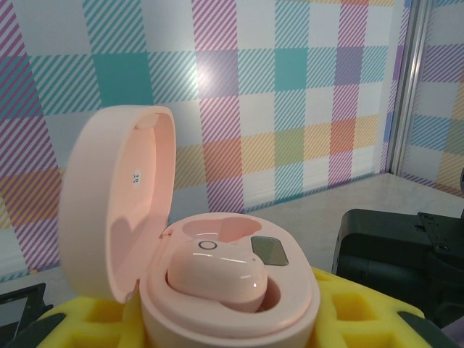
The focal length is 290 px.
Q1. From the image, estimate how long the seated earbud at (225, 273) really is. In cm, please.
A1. 2

